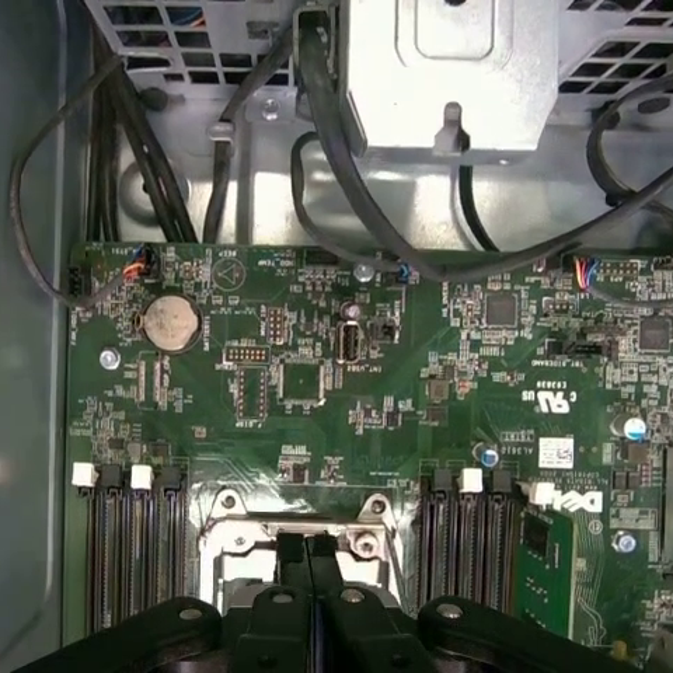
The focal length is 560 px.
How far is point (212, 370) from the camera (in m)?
0.209
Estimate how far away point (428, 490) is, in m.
0.203
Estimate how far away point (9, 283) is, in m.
0.171
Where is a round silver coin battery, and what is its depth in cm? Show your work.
Position in the image: (173, 324)
Edge pixels: (151, 301), (193, 343)
Span in the image = √((193 - 151)² + (343 - 301)²) = 59 px
True span ≈ 2.2 cm
Depth = focal length × true span / span in the image = 560 × 2.2 / 59 = 20.9 cm
